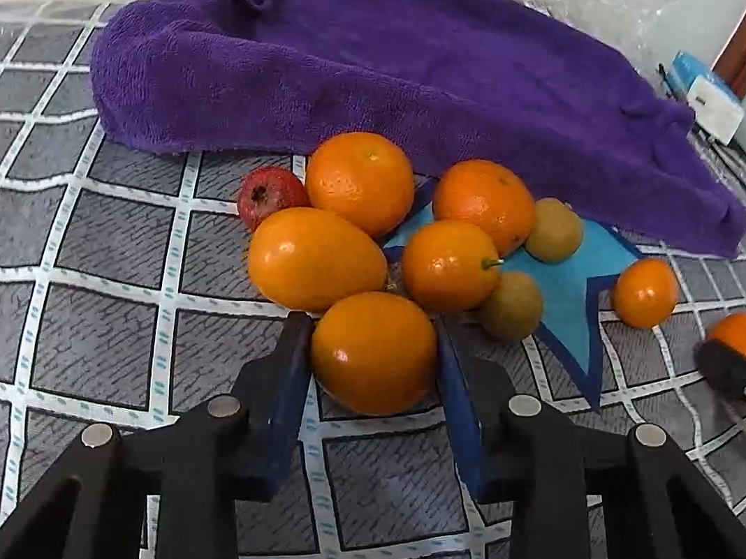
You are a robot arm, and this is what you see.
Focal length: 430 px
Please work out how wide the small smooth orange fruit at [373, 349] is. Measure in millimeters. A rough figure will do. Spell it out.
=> thirty-one millimetres
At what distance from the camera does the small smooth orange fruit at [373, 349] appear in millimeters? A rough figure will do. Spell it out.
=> ninety-nine millimetres
